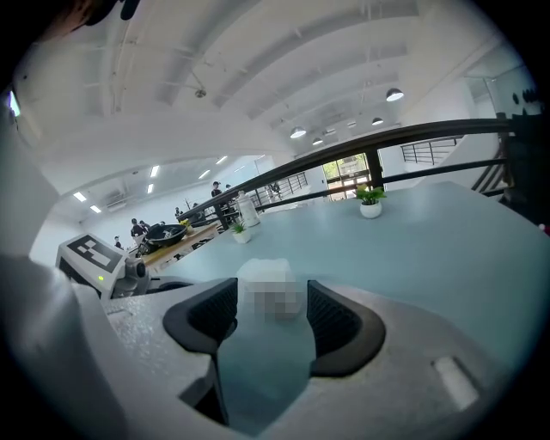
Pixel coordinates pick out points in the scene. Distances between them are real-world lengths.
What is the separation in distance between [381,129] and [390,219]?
22.875ft

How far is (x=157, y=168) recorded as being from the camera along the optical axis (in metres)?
3.797

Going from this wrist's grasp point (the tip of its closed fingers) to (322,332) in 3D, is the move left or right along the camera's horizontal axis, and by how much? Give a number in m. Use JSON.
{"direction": "right", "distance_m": 0.041}

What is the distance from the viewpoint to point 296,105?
12.451ft

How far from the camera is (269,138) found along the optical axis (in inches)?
191.38

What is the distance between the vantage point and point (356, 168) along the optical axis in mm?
5448

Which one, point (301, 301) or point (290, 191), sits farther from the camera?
point (290, 191)

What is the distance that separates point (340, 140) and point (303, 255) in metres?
6.838

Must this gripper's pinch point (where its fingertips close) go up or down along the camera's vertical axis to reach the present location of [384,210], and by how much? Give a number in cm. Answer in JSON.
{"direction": "up", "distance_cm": 7.6}

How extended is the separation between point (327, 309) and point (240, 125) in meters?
4.933

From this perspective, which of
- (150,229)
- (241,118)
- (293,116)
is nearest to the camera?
(150,229)

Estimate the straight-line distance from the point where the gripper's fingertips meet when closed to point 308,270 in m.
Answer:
0.165

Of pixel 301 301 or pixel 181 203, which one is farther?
pixel 181 203

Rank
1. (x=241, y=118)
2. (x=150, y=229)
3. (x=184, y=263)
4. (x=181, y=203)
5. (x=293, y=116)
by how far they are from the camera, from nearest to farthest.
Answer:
(x=184, y=263)
(x=150, y=229)
(x=241, y=118)
(x=293, y=116)
(x=181, y=203)

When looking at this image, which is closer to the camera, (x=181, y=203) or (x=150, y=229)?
(x=150, y=229)

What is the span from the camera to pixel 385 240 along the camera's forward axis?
0.226 metres

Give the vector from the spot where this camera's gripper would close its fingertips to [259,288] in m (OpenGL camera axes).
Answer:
(-0.009, -0.035, -0.044)

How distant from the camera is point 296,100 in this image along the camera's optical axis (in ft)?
11.714

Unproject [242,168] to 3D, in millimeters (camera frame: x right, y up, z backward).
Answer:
(-1318, 2227, -5491)

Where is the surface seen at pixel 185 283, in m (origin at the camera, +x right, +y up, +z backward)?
(-0.128, -0.095, -0.159)

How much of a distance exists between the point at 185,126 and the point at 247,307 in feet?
12.687

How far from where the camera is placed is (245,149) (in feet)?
12.811

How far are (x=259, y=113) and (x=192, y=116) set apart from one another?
7.763 feet

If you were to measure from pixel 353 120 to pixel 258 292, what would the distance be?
22.422 ft

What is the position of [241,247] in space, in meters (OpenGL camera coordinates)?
(-0.113, -0.107, -0.470)

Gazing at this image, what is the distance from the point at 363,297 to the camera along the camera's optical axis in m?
0.061

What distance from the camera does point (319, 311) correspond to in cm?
7.6
